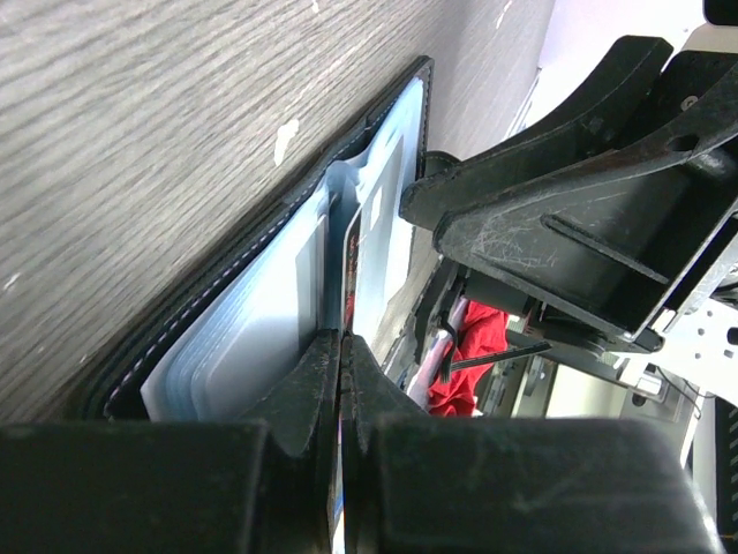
What's the z-distance of the spot at x=150, y=100 from the camera? Measure in mm. Just the number.

69

How much farther into the scene does the spot at x=503, y=35 lie than the spot at x=715, y=150? Measure in mm. Just the number.

149

camera to the spot at x=29, y=199 distance pls
Measure in mm. Just the number.

57

Is the spot at x=684, y=182 more distant from the camera than 300 mm? Write 1 for yes and 0 for no.

0

Which has the larger depth value, the spot at x=575, y=305 or the spot at x=262, y=387?

spot at x=575, y=305

